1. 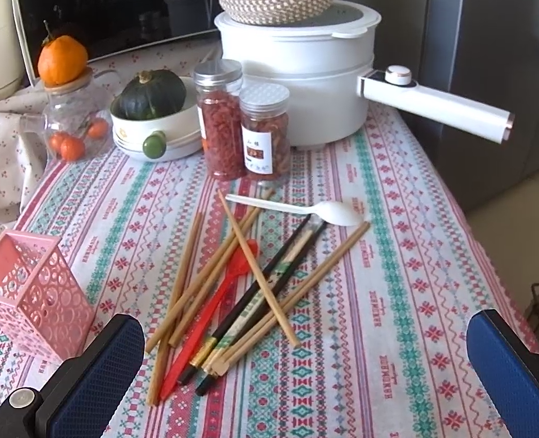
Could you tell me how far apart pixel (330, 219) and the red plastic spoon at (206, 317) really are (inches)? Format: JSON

{"result_in": 7.0}

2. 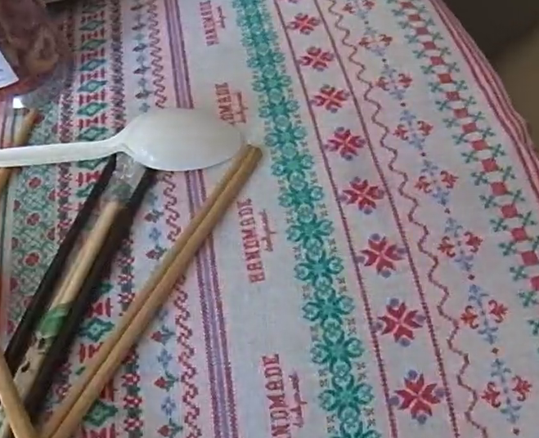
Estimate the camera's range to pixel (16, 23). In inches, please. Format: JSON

{"result_in": 10.7}

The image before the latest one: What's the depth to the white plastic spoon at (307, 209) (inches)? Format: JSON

{"result_in": 17.4}

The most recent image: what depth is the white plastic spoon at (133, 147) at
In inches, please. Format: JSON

{"result_in": 10.7}

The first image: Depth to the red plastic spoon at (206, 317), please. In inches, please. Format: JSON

{"result_in": 13.2}

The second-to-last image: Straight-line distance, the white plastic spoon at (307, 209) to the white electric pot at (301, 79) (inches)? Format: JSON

{"result_in": 6.5}

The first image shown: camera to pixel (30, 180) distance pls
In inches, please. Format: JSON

{"result_in": 24.5}

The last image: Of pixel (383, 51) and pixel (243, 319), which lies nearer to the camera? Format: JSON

{"result": "pixel (243, 319)"}

